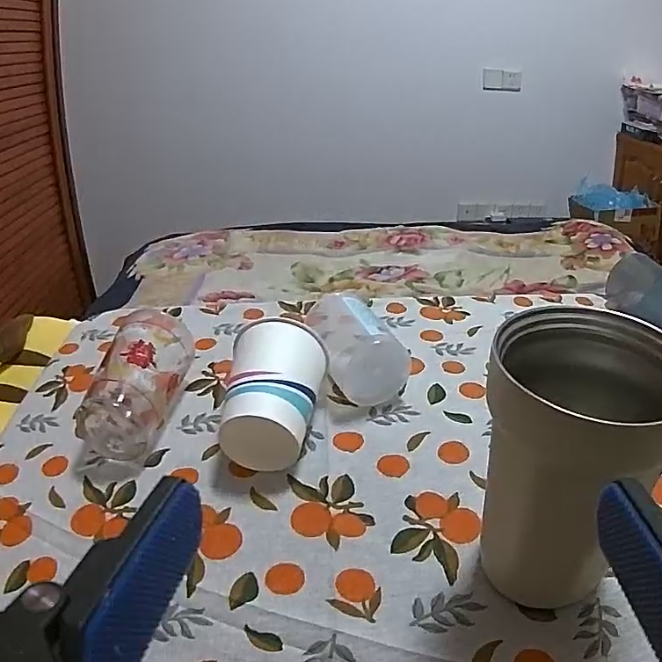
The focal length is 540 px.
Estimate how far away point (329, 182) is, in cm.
221.3
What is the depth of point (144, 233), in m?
2.173
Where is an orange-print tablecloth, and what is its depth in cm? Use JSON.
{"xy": [372, 542], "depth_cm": 28.3}
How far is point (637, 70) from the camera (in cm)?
212.0
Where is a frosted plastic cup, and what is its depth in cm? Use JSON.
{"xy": [363, 347], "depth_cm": 37.3}
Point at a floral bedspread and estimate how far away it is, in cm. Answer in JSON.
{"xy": [372, 271], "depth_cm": 129.4}
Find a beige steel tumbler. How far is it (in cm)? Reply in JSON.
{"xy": [588, 445], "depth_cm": 17.6}
